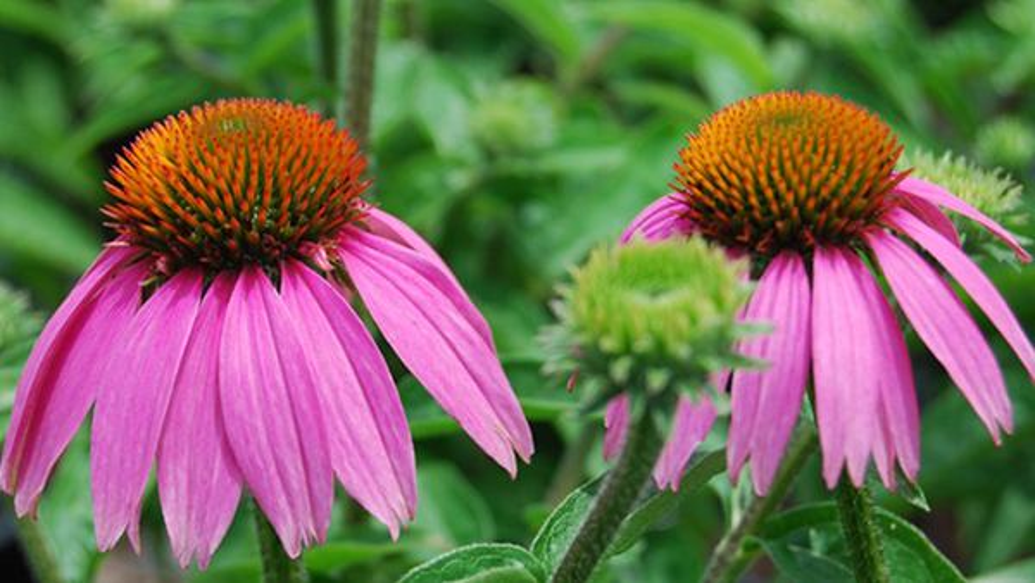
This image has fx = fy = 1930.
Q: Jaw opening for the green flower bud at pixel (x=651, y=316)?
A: 2.3 cm
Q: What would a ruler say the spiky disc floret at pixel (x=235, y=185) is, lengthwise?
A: 3.8 cm
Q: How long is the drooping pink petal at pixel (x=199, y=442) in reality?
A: 3.8 cm
